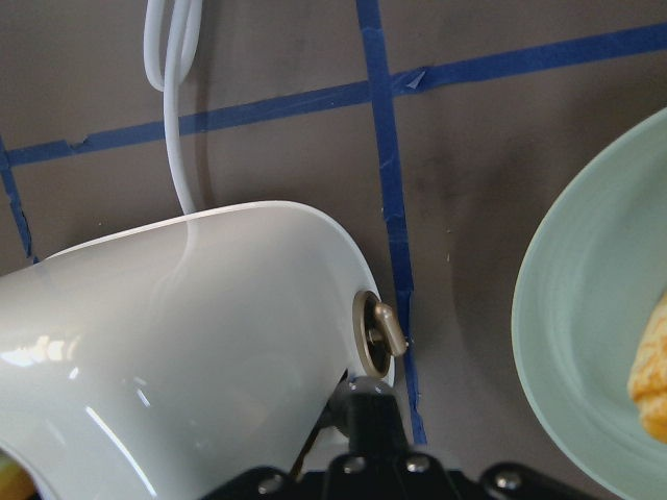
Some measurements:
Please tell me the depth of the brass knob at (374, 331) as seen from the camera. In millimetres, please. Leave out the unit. 209
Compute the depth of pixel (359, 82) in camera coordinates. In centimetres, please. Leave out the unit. 22.7
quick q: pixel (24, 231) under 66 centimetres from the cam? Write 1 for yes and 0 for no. 1
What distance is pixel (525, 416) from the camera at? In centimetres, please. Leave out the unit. 25.3
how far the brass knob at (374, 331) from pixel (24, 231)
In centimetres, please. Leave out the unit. 25.1
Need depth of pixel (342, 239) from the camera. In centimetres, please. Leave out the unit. 23.0
